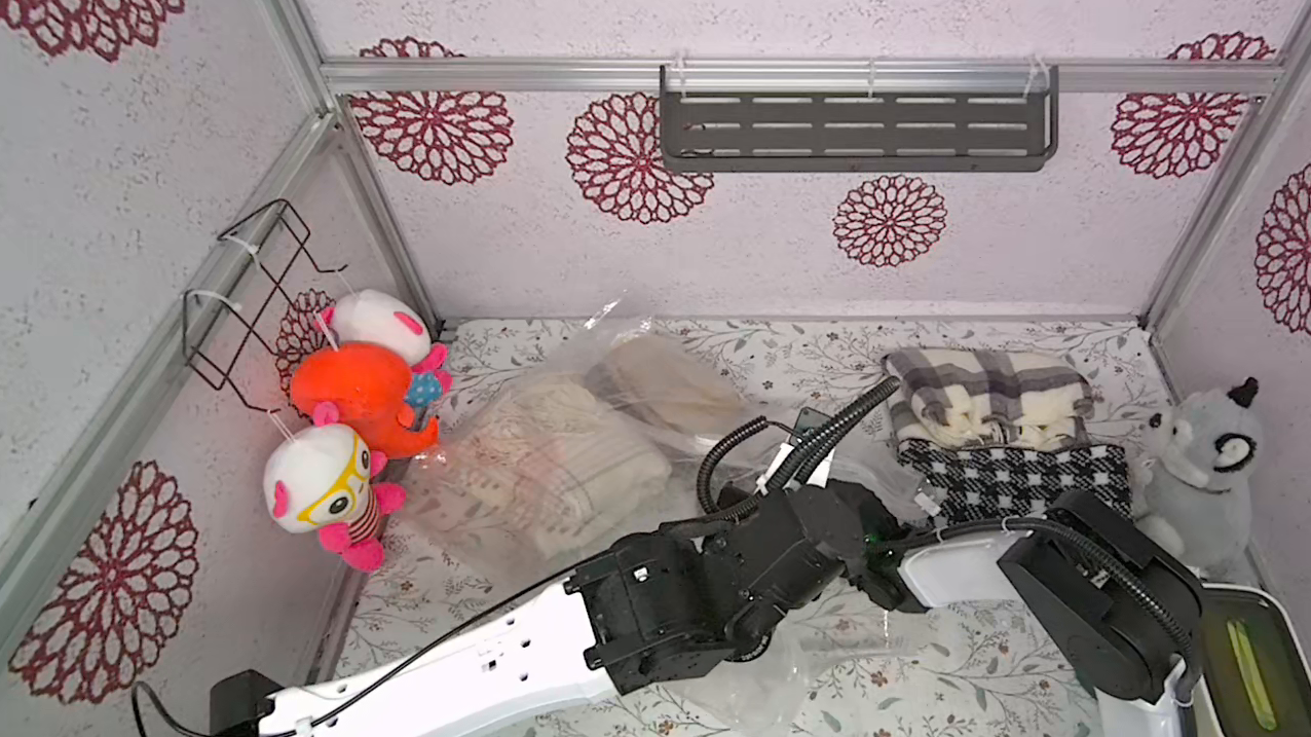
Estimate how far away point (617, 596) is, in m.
0.445
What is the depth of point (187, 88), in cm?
74.8
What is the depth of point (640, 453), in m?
0.980
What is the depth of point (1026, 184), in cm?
109.8
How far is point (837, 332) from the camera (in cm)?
123.0
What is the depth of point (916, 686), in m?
0.872
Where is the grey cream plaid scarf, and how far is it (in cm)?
(1012, 399), 105.9 cm
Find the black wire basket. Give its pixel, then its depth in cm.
(258, 275), 80.6 cm
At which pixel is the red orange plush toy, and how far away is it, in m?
(368, 385), 0.890 m
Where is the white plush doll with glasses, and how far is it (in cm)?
(316, 479), 81.1 cm
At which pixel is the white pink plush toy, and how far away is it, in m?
(379, 316), 0.958 m
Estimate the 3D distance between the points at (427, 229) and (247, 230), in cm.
34.0
